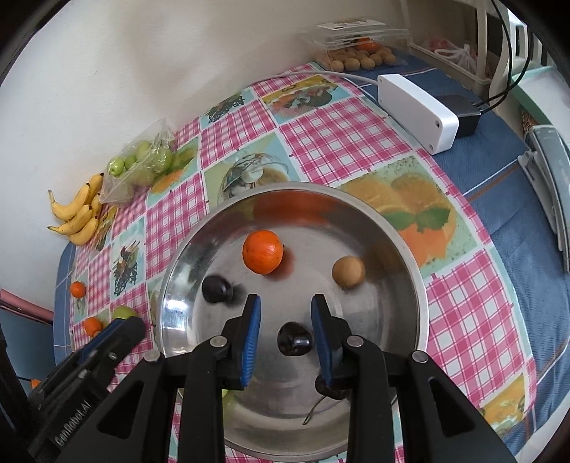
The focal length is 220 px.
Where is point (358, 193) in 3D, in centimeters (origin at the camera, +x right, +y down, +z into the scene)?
(7.1, -4.8, 19.4)

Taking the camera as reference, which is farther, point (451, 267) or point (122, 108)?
point (122, 108)

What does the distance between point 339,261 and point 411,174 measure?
118 millimetres

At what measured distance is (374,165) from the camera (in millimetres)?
199

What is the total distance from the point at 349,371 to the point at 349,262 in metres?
0.104

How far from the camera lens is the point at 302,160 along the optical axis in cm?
23.2

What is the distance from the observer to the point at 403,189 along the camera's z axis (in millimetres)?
180

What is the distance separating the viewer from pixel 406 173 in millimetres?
184

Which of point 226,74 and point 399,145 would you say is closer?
point 399,145

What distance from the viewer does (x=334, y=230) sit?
7.16 inches

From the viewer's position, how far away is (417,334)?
0.111 m

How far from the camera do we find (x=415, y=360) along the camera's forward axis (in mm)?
61

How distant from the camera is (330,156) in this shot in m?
0.222

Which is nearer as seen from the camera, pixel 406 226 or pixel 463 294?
pixel 463 294

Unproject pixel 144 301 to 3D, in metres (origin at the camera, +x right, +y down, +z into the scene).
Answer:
(-0.188, 0.076, 0.245)

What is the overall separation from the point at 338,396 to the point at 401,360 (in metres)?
0.085

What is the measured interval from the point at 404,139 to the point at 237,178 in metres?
0.205
